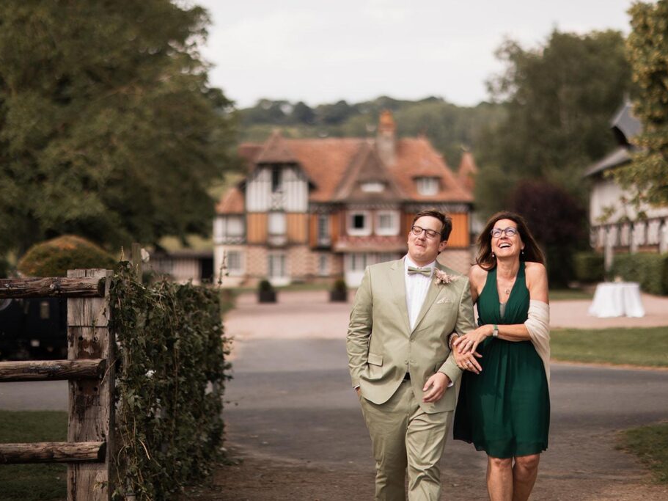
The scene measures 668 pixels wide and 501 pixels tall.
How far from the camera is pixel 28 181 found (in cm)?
2859

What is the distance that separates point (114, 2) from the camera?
31748mm

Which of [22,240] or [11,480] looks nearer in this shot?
[11,480]

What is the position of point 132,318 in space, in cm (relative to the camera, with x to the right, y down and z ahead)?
(-122, 41, 593)

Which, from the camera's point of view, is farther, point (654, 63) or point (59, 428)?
point (654, 63)

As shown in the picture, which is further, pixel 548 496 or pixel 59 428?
pixel 59 428

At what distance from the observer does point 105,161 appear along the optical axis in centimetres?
2763

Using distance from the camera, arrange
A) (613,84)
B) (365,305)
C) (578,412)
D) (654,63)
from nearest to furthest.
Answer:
(365,305) < (578,412) < (654,63) < (613,84)

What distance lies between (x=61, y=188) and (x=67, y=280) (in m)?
22.9

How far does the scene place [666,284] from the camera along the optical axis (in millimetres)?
36237

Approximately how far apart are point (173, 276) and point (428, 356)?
3.63m

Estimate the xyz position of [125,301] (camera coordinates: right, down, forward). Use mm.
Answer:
(-1237, 301, 5830)

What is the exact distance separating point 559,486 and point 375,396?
9.66ft

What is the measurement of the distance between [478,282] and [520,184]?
147 feet

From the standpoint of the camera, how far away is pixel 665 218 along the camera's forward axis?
42731mm

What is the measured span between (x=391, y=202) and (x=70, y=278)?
57.6 meters

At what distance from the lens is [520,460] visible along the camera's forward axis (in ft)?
19.1

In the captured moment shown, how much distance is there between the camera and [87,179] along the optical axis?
98.4 ft

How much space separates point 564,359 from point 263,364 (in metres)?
5.58

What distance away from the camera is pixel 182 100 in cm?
3140

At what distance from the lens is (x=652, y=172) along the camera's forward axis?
22805mm

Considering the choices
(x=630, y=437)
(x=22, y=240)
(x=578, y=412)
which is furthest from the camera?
(x=22, y=240)

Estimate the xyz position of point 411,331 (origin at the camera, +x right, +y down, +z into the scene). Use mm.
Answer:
(448, 465, 5674)
